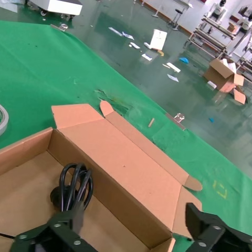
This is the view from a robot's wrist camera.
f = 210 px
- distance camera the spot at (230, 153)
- 256.8 cm
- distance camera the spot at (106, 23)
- 396.8 cm
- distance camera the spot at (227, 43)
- 615.2 cm
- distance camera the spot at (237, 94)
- 411.6 cm
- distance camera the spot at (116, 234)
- 29.9 cm
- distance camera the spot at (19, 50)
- 52.6 cm
